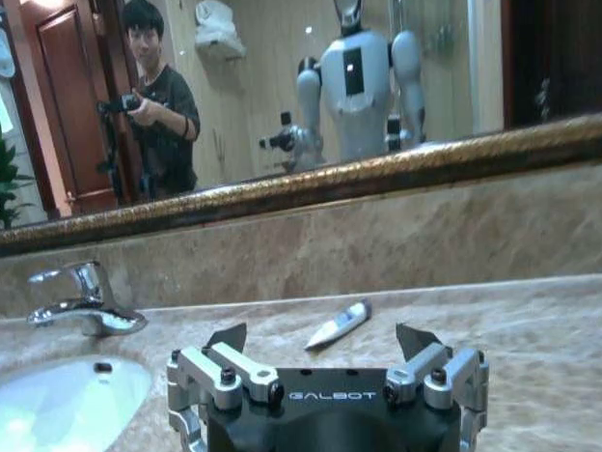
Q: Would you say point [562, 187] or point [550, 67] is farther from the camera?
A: point [550, 67]
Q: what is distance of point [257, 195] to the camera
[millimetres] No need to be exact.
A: 571mm
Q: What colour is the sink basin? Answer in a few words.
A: White
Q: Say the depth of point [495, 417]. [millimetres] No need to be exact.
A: 292mm
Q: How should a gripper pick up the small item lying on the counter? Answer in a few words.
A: Gently, across its narrow middle
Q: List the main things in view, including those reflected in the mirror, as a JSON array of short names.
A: ["mirror", "person", "robot", "faucet", "sink", "counter", "small tube-like item", "gripper", "wooden door", "plant", "towels"]
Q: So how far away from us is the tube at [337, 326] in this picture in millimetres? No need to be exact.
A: 455mm
